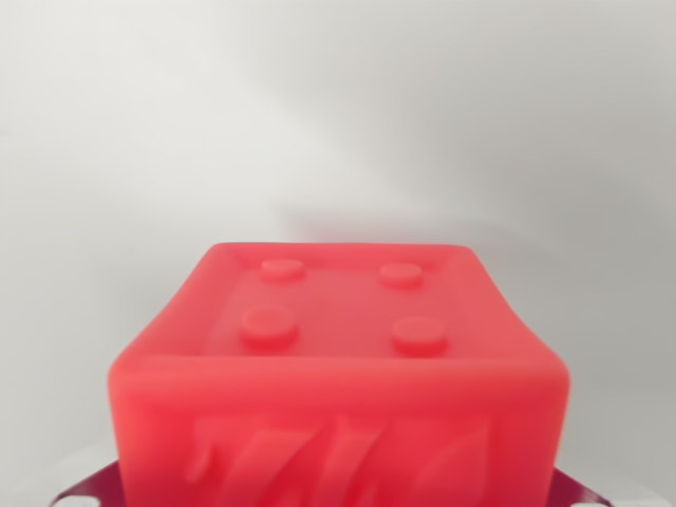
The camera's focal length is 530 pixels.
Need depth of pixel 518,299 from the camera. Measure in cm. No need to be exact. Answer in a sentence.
Its depth is about 15 cm.
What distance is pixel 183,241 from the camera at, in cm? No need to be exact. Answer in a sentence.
It's 15 cm away.
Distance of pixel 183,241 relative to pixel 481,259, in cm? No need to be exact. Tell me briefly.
About 8 cm apart.
